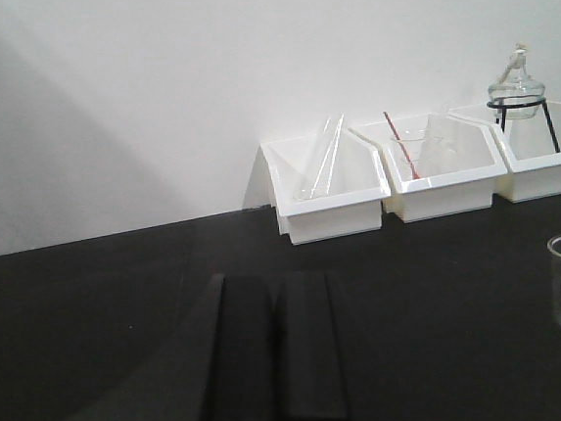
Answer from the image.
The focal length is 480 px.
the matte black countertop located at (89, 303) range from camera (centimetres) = 62.1
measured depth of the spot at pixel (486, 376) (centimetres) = 39.1
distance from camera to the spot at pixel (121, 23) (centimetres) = 75.9
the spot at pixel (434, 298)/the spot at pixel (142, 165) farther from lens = spot at pixel (142, 165)
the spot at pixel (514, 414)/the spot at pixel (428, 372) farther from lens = spot at pixel (428, 372)
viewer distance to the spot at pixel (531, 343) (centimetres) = 42.0
